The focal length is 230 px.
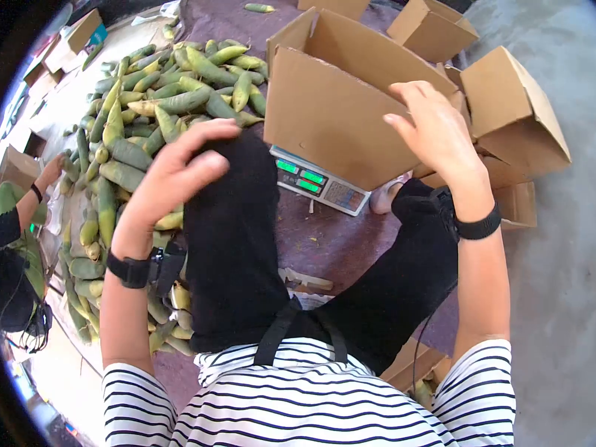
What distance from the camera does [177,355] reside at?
2.092 feet

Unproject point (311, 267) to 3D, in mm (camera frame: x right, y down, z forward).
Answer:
(40, 136, 705)

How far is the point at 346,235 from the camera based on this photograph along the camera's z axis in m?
0.71

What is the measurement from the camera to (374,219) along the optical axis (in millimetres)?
718

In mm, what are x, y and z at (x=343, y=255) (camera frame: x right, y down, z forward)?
(145, 101, 714)

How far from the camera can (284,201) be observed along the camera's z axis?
27.66 inches

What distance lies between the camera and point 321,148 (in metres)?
0.54

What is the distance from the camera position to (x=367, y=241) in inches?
28.37

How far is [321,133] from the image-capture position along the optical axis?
0.48 m

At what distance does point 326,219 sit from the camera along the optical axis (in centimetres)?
71.3

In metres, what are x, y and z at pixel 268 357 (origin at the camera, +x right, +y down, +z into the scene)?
(-0.047, 0.186, 0.283)

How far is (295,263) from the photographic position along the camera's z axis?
2.293 feet

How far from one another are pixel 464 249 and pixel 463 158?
100mm

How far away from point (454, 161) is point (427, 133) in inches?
1.57
